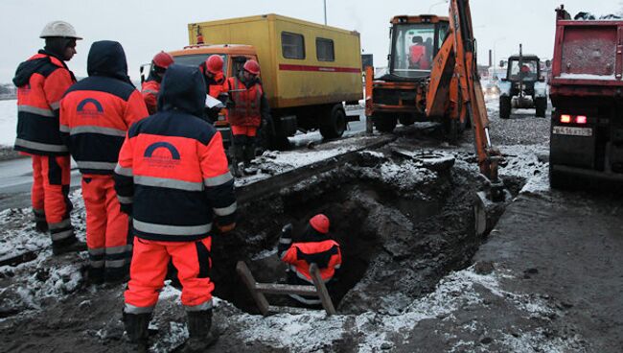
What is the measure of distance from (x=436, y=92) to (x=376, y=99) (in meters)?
3.03

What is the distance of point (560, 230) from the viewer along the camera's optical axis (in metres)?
5.30

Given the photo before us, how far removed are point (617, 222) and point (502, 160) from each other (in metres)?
2.34

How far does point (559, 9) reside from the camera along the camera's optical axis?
5984mm

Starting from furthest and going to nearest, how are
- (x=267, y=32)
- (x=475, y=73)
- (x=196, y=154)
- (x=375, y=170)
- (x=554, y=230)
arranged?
1. (x=267, y=32)
2. (x=375, y=170)
3. (x=475, y=73)
4. (x=554, y=230)
5. (x=196, y=154)

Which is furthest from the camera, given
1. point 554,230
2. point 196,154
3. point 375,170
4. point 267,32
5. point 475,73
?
point 267,32

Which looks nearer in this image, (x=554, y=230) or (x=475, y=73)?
(x=554, y=230)

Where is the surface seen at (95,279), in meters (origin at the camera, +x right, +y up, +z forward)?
(-1.94, -0.93, 4.46)

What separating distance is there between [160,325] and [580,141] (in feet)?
17.4

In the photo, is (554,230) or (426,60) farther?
(426,60)

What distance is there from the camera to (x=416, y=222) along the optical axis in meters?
8.15

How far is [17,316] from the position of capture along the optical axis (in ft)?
13.1

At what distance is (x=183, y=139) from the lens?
3199 mm

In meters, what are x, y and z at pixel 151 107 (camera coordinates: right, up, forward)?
(-1.97, 0.85, 6.13)

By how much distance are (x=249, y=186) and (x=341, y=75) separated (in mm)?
8344

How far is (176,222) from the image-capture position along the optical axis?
3234 millimetres

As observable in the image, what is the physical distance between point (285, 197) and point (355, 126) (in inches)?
489

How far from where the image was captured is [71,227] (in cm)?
494

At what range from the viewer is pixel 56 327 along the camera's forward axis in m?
3.83

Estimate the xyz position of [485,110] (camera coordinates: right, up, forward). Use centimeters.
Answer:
(247, 93, 706)

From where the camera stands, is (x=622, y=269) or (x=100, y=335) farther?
(x=622, y=269)

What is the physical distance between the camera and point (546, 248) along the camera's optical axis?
4844 mm

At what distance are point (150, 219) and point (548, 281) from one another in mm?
3213
